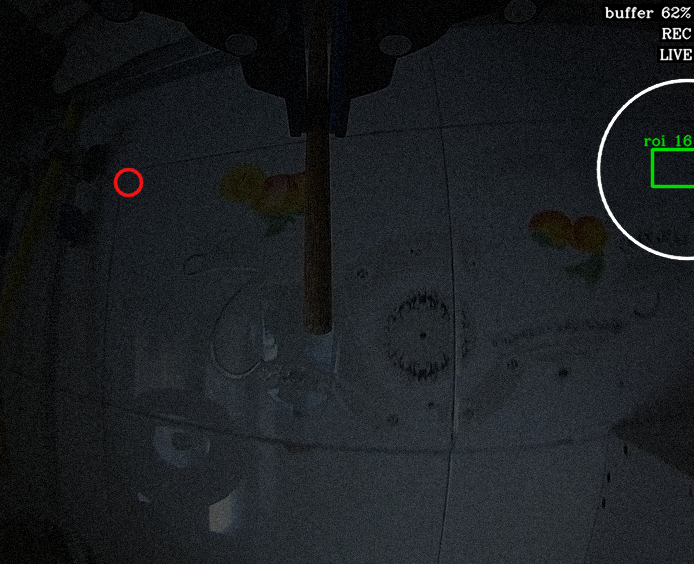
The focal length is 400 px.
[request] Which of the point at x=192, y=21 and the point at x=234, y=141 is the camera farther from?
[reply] point at x=234, y=141
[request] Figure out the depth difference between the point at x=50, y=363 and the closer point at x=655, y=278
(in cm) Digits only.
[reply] 7
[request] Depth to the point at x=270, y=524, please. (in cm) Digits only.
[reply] 29
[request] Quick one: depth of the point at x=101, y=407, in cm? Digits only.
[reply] 35
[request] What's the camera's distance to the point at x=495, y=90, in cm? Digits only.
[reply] 30
